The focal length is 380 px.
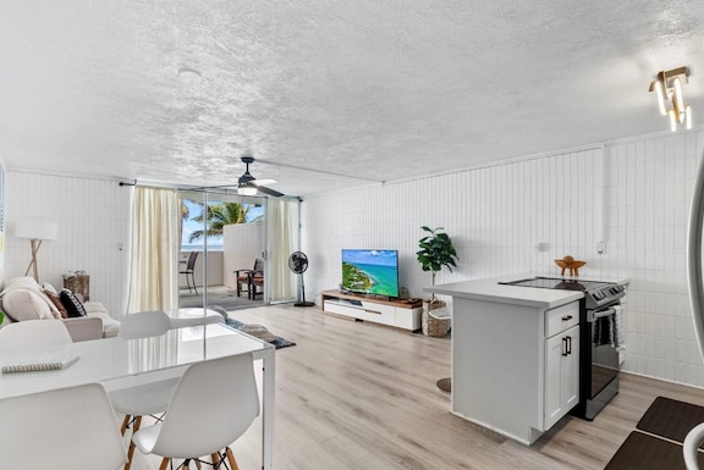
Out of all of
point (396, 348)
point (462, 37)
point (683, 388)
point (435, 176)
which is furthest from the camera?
point (435, 176)

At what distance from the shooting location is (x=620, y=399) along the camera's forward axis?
311 centimetres

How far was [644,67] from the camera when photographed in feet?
7.44

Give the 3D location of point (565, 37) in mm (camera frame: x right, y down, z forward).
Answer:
(1047, -974, 1929)

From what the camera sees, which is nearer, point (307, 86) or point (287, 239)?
point (307, 86)

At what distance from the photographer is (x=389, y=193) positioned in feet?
19.9

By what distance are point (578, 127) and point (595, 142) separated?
2.22 ft

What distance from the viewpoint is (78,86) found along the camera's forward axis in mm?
2359

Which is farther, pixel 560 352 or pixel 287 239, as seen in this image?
pixel 287 239

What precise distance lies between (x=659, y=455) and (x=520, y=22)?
8.42 ft

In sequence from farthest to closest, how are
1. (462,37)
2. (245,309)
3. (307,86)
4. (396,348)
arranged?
(245,309)
(396,348)
(307,86)
(462,37)

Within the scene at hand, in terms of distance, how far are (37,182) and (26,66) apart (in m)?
3.78

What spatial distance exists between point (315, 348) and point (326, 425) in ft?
6.14

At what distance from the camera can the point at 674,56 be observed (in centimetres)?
215

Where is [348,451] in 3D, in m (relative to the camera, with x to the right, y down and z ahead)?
(-0.02, 1.32, 2.28)

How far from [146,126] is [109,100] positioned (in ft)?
1.80

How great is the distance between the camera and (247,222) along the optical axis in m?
7.98

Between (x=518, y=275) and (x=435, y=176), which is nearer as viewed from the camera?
(x=518, y=275)

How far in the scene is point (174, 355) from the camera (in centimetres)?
171

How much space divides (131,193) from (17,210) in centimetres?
140

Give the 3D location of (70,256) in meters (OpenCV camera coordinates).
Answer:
(-4.02, 0.32, 5.23)

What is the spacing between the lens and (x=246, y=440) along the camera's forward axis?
2411 mm

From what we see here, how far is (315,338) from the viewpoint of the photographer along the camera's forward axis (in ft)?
16.1
